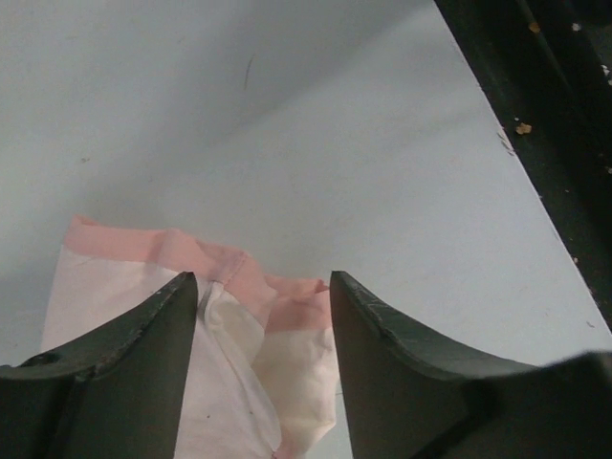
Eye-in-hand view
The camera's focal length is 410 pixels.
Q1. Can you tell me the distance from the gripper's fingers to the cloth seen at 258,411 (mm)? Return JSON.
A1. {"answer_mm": 56}

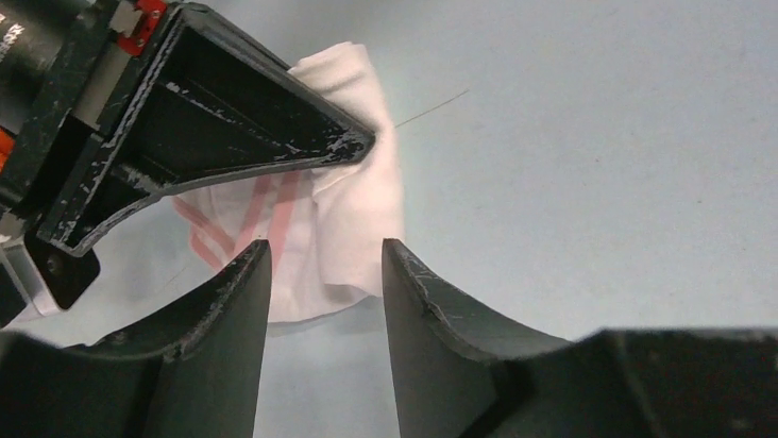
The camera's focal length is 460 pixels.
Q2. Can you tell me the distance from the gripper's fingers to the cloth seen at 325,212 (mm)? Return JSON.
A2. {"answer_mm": 36}

